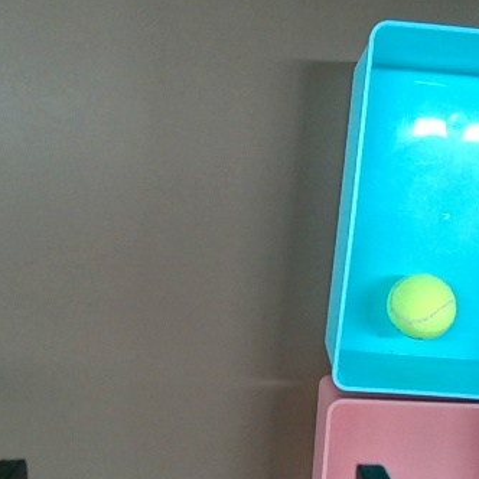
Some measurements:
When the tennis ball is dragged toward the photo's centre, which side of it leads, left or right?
left
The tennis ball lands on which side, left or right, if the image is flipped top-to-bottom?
right
